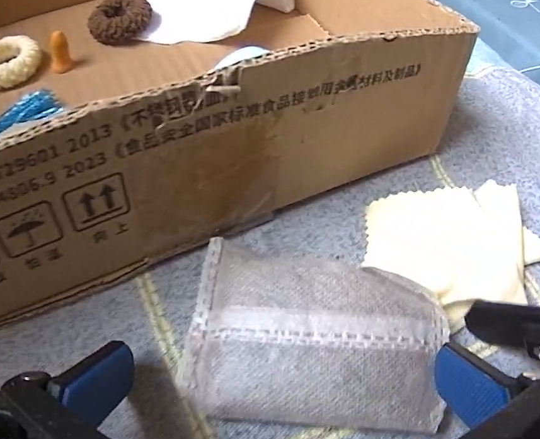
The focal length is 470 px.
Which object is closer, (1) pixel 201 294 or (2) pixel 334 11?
(1) pixel 201 294

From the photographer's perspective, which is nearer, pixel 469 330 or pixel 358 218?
pixel 469 330

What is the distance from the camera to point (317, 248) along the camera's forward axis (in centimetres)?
19.5

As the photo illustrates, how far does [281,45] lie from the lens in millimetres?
263

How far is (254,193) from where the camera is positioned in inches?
7.12

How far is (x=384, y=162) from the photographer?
0.704 feet

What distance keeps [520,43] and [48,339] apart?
757 millimetres

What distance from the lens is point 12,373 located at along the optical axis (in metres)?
0.149

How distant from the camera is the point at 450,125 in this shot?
25.7 cm

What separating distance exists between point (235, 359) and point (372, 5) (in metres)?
0.195

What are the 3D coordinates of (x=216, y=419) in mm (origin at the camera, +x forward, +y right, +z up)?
(148, -18, -67)

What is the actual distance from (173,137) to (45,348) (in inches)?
3.62

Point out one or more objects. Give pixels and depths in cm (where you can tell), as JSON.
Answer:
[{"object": "brown scrunchie", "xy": [120, 14], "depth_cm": 27.7}, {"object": "grey mesh pouch", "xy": [308, 348]}, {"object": "folded pale yellow cloth", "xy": [447, 234], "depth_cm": 18.2}, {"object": "white cloth", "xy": [213, 0], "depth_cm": 26.1}, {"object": "open cardboard box", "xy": [164, 164], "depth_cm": 14.7}, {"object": "cream scrunchie", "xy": [8, 62], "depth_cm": 22.5}]

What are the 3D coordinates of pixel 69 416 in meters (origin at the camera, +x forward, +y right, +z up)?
(0.077, -0.038, -0.036)

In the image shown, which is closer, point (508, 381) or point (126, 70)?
point (508, 381)

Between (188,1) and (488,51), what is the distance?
23.4 centimetres

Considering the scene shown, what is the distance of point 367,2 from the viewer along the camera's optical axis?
0.235m

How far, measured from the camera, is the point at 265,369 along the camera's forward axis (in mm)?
142
